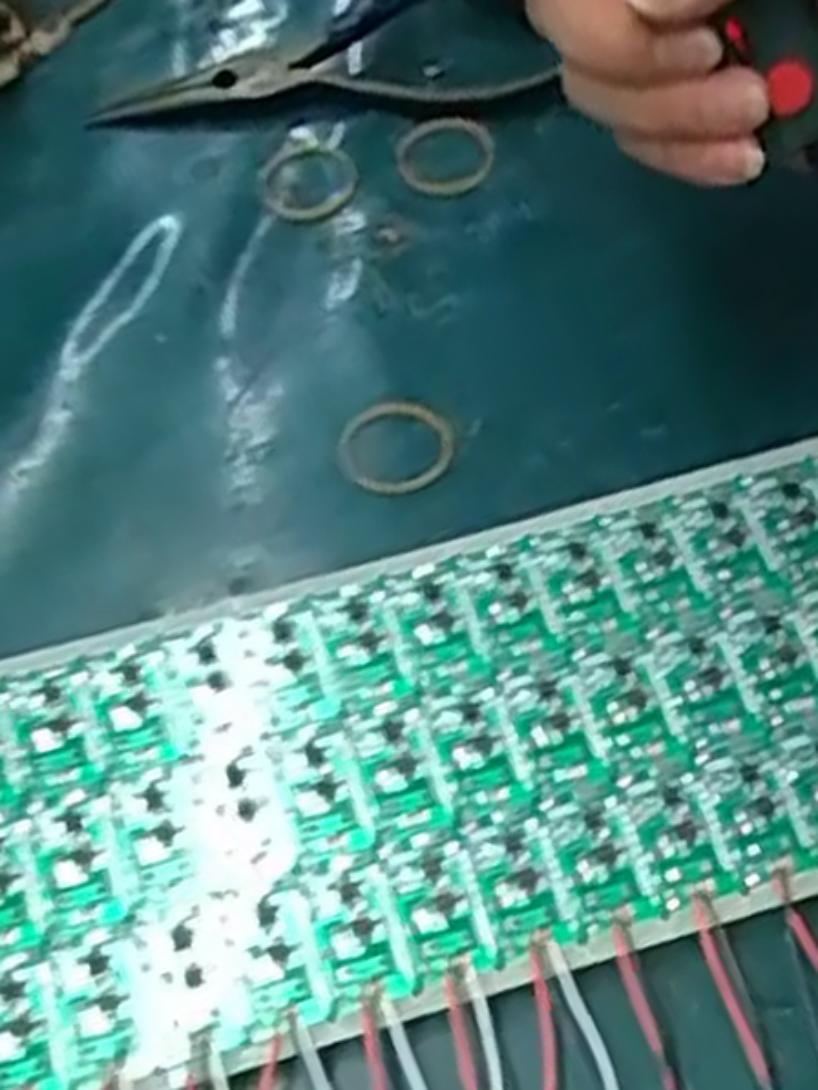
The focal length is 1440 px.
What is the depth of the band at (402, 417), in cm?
39.6
